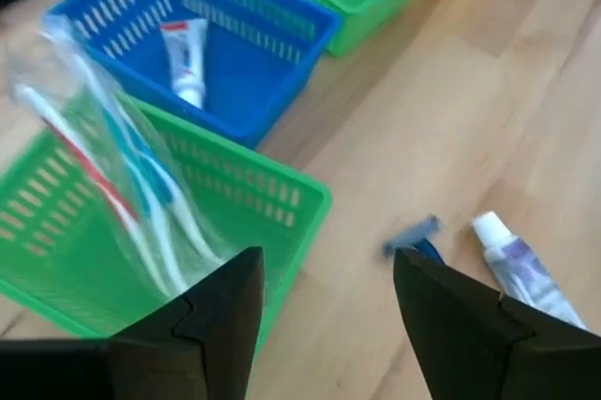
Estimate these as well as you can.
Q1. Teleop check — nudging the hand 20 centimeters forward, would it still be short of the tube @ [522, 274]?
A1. no

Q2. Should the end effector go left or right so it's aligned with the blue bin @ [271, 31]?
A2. left

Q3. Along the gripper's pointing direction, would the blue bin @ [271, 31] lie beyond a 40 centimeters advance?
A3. no

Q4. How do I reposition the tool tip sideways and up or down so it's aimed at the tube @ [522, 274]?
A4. 12 centimeters to the right, 6 centimeters down

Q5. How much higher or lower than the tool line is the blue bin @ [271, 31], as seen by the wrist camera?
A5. 8 centimeters up

